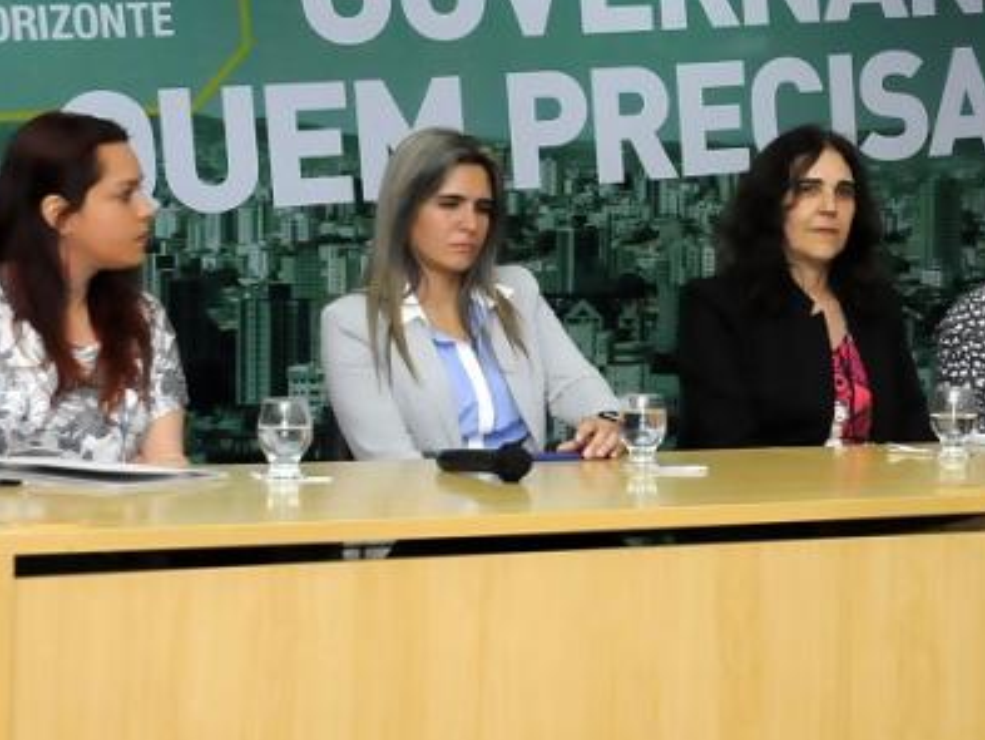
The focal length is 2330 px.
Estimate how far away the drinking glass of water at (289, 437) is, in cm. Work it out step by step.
Edge pixels: (285, 396), (285, 479)
Real span ≈ 11.4 cm
Span in pixels = 479 - 396 = 83 px
Depth = focal length * real span / span in pixels = 2330 * 11.4 / 83 = 320.0 cm
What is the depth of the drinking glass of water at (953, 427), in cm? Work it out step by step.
Edge pixels: (953, 384), (953, 462)
Real span ≈ 12.5 cm
Span in pixels = 462 - 384 = 78 px
Depth = focal length * real span / span in pixels = 2330 * 12.5 / 78 = 373.4 cm
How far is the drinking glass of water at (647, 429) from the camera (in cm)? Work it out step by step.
Edge pixels: (644, 393), (644, 464)
Real span ≈ 10.6 cm
Span in pixels = 464 - 393 = 71 px
Depth = focal length * real span / span in pixels = 2330 * 10.6 / 71 = 347.9 cm
